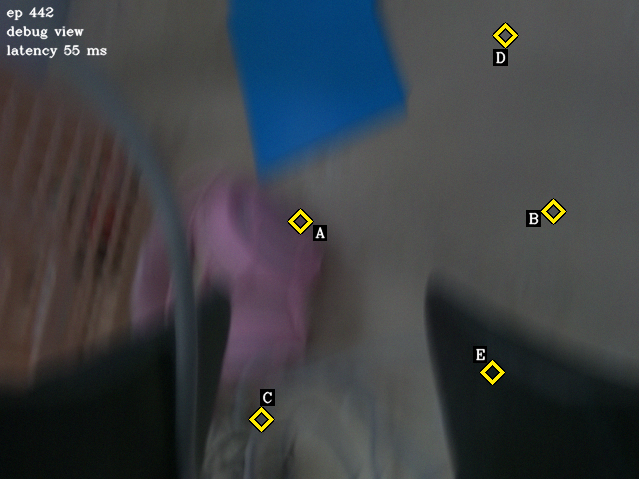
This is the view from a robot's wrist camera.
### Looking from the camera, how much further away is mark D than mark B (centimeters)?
about 5.4 centimetres

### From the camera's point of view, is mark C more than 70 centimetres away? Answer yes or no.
no

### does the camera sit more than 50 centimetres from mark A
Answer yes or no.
no

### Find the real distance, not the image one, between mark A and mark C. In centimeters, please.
about 16.7 centimetres

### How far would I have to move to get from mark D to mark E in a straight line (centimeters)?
about 35.2 centimetres

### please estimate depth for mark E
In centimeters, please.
about 8.5 centimetres

